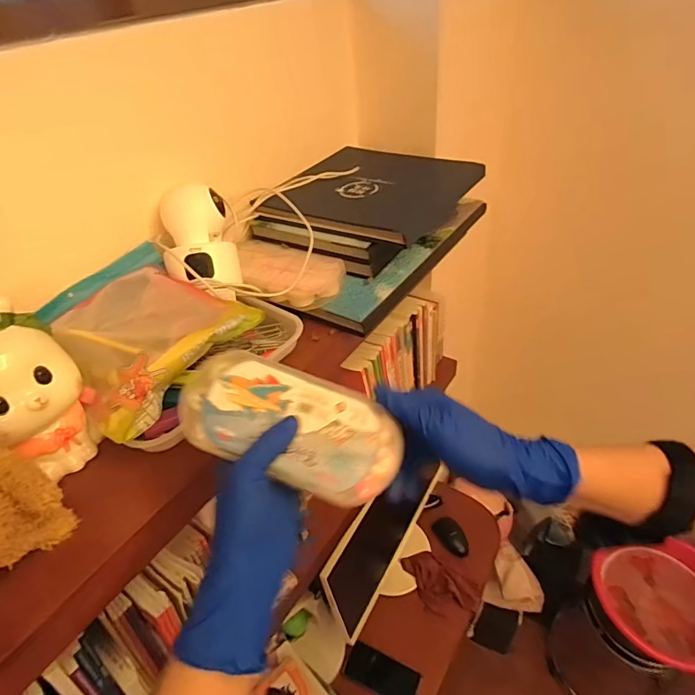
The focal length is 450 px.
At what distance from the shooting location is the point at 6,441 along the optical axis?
36.5 cm

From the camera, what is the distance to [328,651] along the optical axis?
1000 mm

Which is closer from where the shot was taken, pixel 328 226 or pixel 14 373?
pixel 14 373

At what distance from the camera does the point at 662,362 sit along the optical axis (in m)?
1.282

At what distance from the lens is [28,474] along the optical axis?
32.6 centimetres

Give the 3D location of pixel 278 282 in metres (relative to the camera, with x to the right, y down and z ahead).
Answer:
(-0.088, -0.083, 0.571)

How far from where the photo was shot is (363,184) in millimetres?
653

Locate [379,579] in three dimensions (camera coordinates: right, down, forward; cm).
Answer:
(7.5, 54.5, 104.9)

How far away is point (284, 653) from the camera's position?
0.958 meters

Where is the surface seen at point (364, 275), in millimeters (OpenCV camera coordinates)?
(22, -94, 589)

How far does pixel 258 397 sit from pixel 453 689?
1.668m

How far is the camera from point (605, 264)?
4.242ft

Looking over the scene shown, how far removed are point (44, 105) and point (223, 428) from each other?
0.508 metres

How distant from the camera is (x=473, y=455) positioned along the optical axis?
0.323m

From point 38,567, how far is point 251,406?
219 mm

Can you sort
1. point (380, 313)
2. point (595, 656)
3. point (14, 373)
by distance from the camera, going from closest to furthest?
1. point (14, 373)
2. point (380, 313)
3. point (595, 656)

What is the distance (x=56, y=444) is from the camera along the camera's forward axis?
0.405 meters

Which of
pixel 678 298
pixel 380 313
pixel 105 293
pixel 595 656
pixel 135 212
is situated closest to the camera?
pixel 105 293

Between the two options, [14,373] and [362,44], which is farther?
[362,44]

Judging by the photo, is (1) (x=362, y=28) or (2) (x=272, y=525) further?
(1) (x=362, y=28)

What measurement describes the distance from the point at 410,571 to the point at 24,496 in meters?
0.994

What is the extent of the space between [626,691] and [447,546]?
89.9cm

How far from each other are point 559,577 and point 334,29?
5.621 feet
